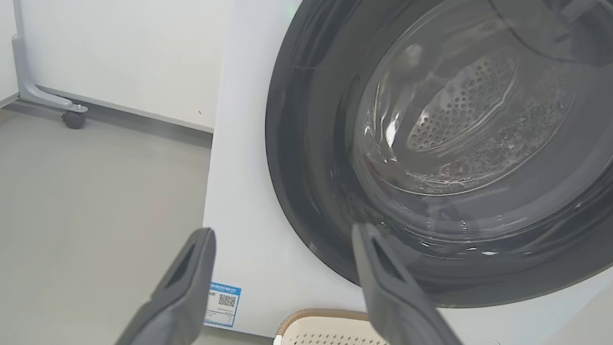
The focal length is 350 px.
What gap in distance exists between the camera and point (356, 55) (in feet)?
1.121

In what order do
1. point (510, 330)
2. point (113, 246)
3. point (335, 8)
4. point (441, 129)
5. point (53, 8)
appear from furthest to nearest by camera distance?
point (53, 8) → point (113, 246) → point (510, 330) → point (441, 129) → point (335, 8)

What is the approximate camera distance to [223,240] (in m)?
0.472

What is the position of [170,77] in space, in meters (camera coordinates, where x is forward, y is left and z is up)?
(0.945, 0.363, 0.253)

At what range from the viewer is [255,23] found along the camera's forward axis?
13.34 inches

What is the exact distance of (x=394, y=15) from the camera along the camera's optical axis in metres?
0.329

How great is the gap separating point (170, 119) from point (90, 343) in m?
0.655

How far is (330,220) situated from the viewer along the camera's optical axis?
428 mm

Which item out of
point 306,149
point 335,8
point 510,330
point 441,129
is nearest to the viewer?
point 335,8

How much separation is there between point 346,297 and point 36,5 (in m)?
0.999

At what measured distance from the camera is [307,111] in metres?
0.359

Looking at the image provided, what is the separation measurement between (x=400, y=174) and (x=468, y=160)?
0.090 meters

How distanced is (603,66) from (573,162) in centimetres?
11.7

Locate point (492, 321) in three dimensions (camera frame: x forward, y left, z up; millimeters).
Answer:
(562, -289, -232)

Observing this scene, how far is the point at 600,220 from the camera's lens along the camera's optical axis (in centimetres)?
42.7

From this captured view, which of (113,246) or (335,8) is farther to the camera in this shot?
(113,246)

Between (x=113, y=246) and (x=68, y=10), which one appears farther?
(x=68, y=10)

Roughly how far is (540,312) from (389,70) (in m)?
0.450

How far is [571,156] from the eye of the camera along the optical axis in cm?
44.0

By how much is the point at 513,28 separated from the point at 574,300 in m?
0.423

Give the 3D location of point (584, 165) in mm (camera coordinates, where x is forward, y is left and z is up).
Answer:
(432, -320, 7)

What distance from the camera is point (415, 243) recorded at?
461 millimetres

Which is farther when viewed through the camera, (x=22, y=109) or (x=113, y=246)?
(x=22, y=109)
